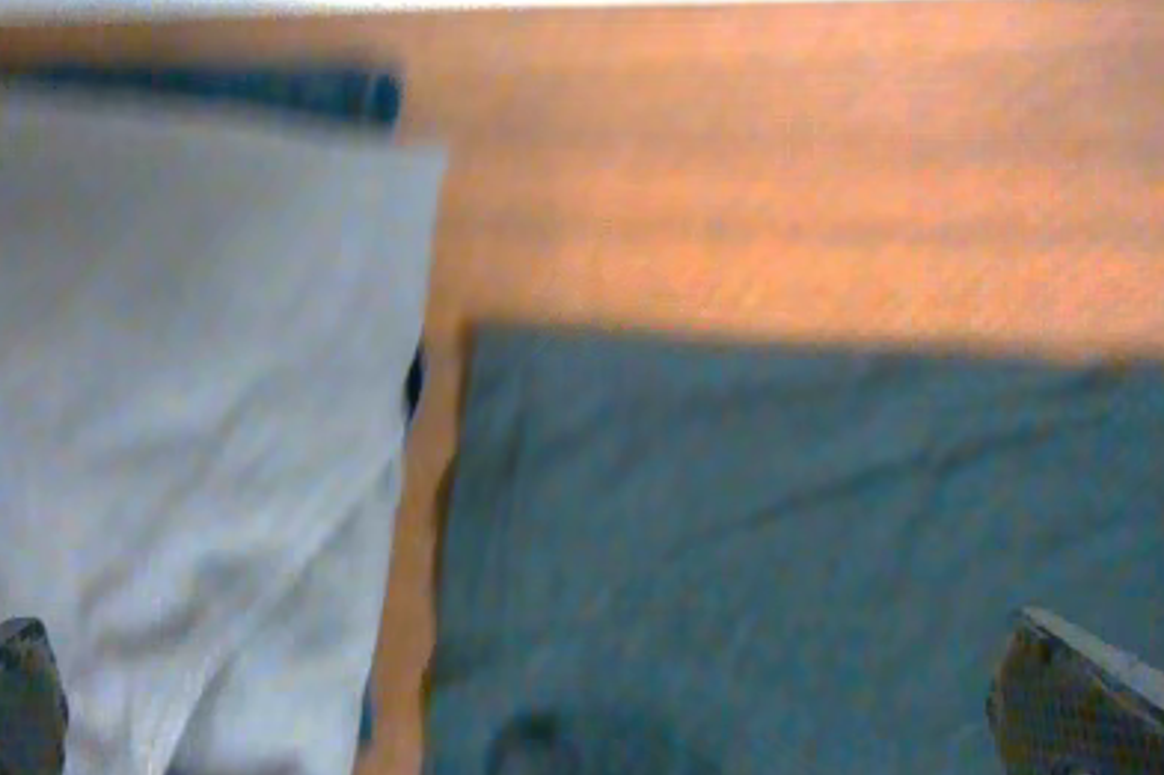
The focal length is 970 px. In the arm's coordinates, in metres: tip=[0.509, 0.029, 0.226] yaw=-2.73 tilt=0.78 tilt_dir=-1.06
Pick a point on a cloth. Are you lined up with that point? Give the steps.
Cloth: pixel (758, 527)
Spot straight below the gripper: (594, 650)
Error right in the picture ~ 0.056 m
Error up in the picture ~ 0.041 m
Picture right, in the arm's axes = (cos(yaw), sin(yaw)) = (cos(-2.73), sin(-2.73)) = (-0.916, -0.400)
Picture up, in the arm's axes = (-sin(yaw), cos(yaw)) = (0.400, -0.916)
Move = error right * picture right + error up * picture up = 0.056 * (-0.916, -0.400) + 0.041 * (0.400, -0.916) = (-0.035, -0.060) m
Goal = tip + move = (0.509, 0.029) + (-0.035, -0.060) = (0.474, -0.031) m
Length of the move = sqrt((-0.035)**2 + (-0.060)**2) = 0.069 m
Lined up (within 0.02 m)? 0.069 >= 0.02, so no
